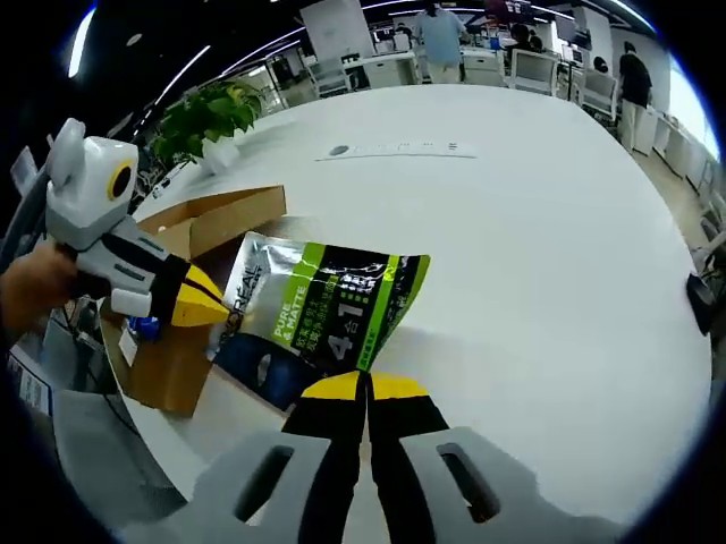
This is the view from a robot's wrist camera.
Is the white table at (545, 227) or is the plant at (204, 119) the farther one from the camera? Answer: The plant.
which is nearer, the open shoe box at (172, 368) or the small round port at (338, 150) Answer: The open shoe box.
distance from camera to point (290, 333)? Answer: 15.2 centimeters.
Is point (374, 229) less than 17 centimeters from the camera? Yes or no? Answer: No.
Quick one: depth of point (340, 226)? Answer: 28.5 centimeters.
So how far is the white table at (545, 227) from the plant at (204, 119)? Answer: 77.1 centimeters.
